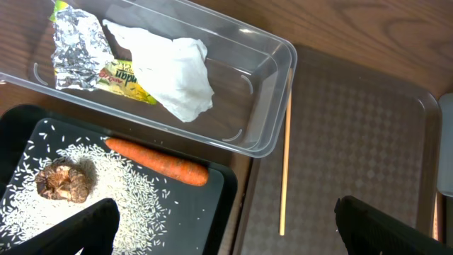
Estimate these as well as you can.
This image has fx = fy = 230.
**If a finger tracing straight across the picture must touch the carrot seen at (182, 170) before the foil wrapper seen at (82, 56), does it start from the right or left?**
Right

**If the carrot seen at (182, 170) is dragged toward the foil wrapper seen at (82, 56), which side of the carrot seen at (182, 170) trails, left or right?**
Right

